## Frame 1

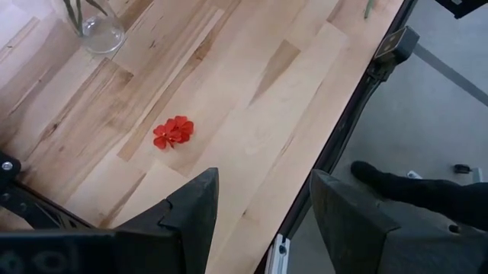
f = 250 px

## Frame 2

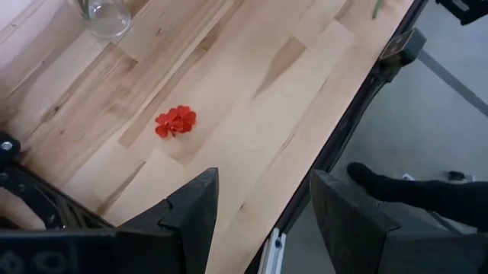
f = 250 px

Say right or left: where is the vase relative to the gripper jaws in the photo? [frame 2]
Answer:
left
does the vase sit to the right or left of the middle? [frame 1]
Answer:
left
